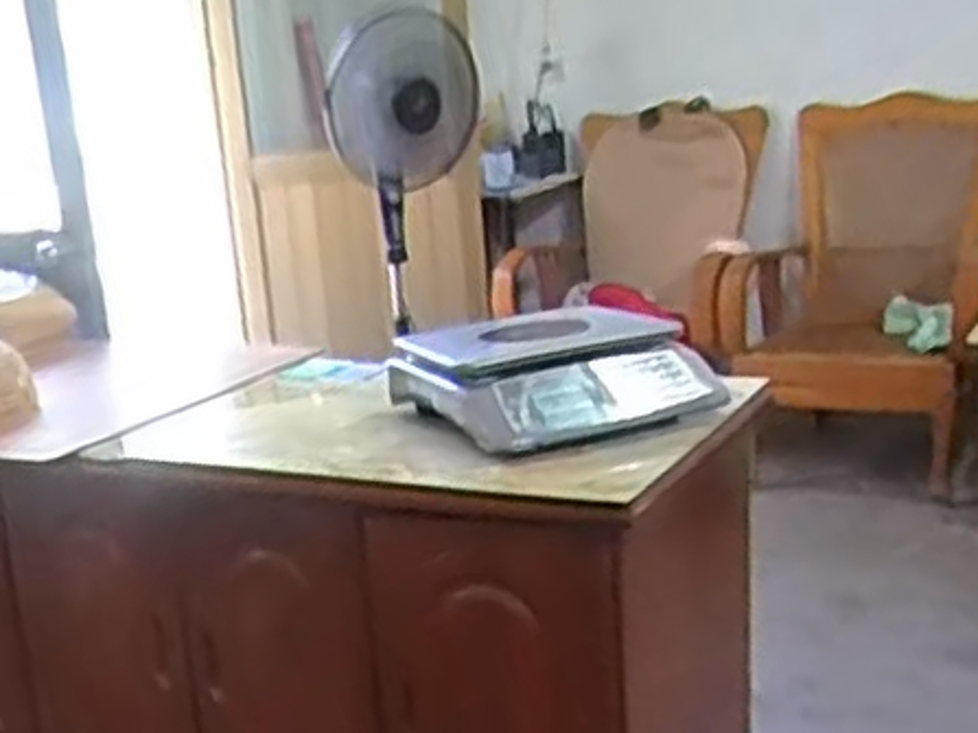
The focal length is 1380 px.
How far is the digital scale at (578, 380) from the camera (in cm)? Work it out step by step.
Opposite edges: (396, 403), (696, 352)
Physical size ≈ 40.8 cm
Apparent size = sqrt((696 - 396)^2 + (403 - 352)^2) = 304 px
Depth = focal length * physical size / apparent size = 1380 * 40.8 / 304 = 185.2 cm
